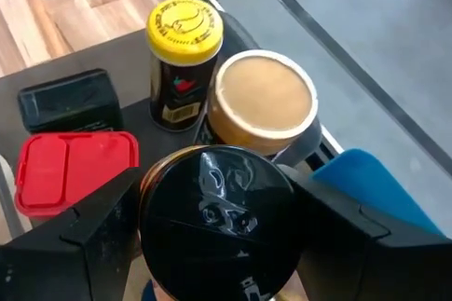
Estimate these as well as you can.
Operator: If you flipped this picture across its horizontal axis, on which side of the yellow-lidded bottle at (x=184, y=51) would the tan-lidded jar be: right or left?
Robot: right
Operator: Suppose the tan-lidded jar got nudged directly away from the yellow-lidded bottle at (x=184, y=51). Would it move to the right or left in the image?
Robot: right
Operator: Flicking between left and right images of a stereo camera here, which would appear to jump more: the tan-lidded jar or the glossy black lid?
Robot: the glossy black lid
Operator: If the tan-lidded jar were moved to exactly where the glossy black lid is, would it look smaller in the photo?
Robot: no
